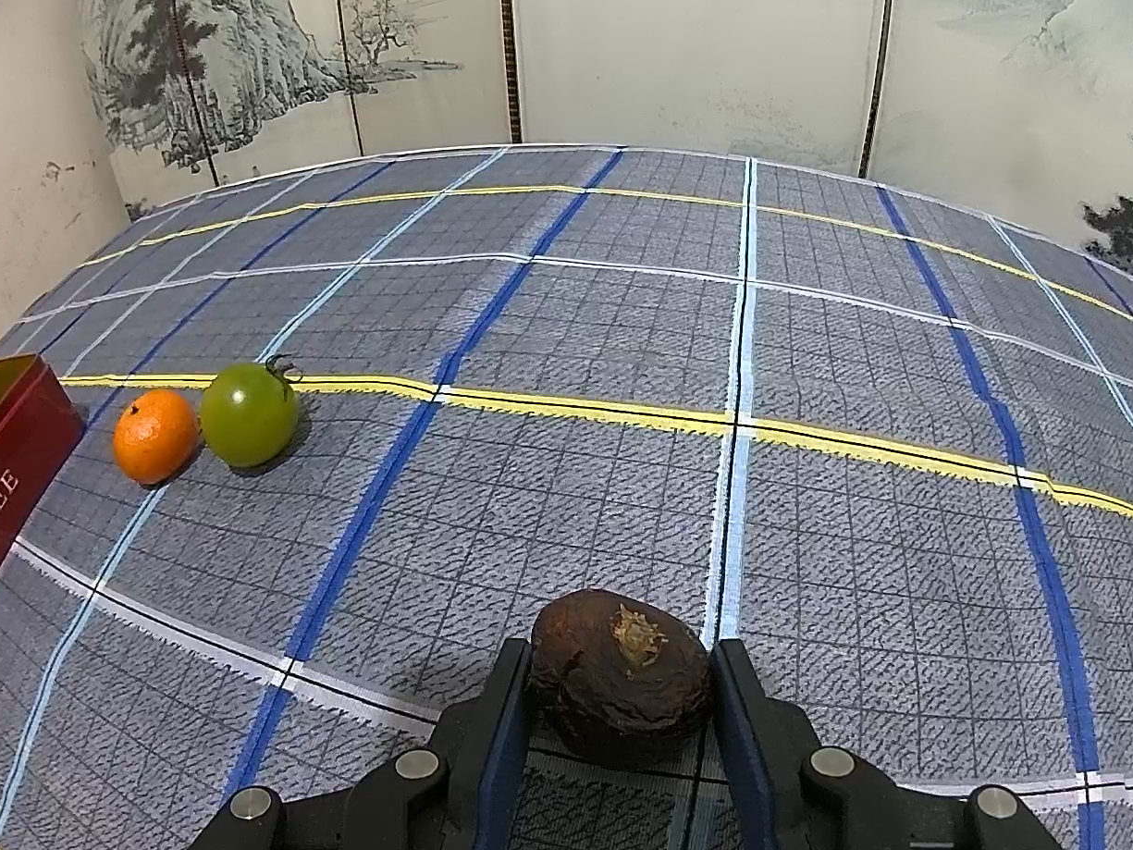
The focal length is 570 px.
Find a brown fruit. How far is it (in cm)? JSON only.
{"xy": [621, 681], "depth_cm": 10.1}
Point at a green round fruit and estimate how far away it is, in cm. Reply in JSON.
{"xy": [252, 410], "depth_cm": 15.3}
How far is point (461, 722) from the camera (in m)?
0.088
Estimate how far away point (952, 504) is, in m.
0.157
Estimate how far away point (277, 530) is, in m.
0.154
